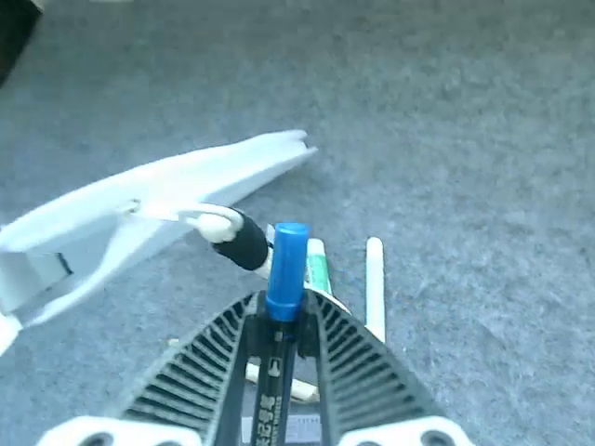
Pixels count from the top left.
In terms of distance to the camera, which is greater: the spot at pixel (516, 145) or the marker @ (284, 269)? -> the spot at pixel (516, 145)
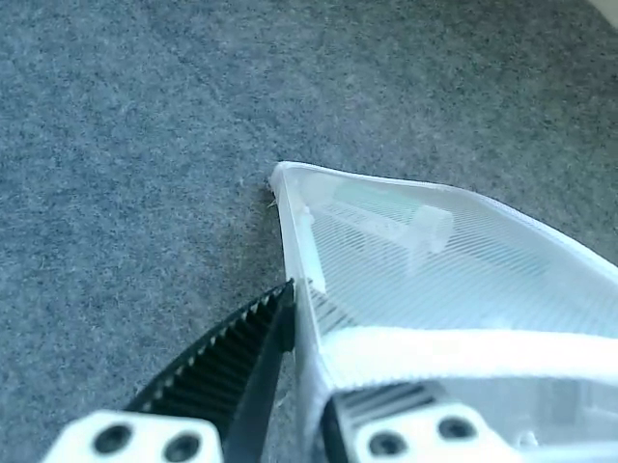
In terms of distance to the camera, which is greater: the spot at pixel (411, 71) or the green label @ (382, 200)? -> the spot at pixel (411, 71)
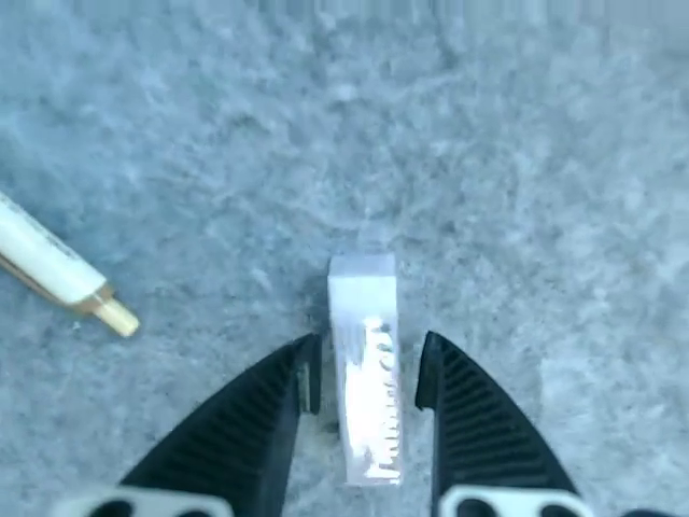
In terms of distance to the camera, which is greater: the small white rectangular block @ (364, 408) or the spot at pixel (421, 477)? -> the spot at pixel (421, 477)
